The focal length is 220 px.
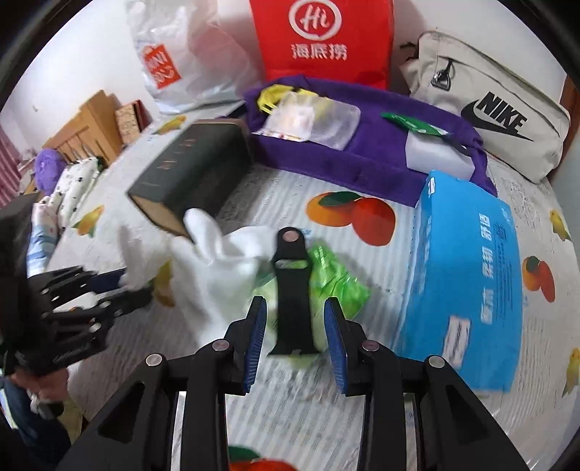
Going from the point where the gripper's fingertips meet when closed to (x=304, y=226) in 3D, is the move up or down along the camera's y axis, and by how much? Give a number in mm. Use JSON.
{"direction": "up", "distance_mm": 54}

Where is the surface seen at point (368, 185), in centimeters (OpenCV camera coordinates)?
(7.0, -5.8, 20.0)

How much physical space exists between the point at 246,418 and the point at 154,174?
21.5 cm

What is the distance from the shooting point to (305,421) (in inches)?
4.61

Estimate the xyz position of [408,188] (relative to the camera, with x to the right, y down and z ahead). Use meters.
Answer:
(0.104, -0.053, 0.180)

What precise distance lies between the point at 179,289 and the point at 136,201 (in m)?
0.101

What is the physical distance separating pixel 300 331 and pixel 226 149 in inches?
6.63

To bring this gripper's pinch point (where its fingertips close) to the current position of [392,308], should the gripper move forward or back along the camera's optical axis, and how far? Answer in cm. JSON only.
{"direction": "forward", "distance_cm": 2.4}

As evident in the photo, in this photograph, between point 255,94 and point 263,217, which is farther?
point 255,94

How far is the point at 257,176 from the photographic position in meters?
0.235

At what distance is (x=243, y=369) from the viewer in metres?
0.062

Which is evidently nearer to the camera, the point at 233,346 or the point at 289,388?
the point at 233,346

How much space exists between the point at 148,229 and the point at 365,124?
0.311 m

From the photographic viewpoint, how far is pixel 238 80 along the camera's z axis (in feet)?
1.067

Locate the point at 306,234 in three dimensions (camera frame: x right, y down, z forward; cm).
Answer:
(1.0, -1.0, 19.3)

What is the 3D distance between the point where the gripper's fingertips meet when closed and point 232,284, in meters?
0.044

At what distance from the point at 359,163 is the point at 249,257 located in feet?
0.413

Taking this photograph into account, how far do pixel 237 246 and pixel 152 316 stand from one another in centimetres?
10.8

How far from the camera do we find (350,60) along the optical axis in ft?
0.839

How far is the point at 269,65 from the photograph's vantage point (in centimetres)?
31.4

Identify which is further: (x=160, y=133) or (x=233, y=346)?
(x=160, y=133)

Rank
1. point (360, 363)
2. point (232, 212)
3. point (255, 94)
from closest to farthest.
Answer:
point (360, 363), point (232, 212), point (255, 94)

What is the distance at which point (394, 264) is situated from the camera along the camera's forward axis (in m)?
0.171

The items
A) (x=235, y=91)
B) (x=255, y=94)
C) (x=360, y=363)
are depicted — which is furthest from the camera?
(x=235, y=91)

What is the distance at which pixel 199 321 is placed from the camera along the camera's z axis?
0.157 metres

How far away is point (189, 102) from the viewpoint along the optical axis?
340 mm

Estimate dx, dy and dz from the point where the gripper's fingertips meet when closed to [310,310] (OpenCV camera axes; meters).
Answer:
(0.009, 0.003, 0.006)
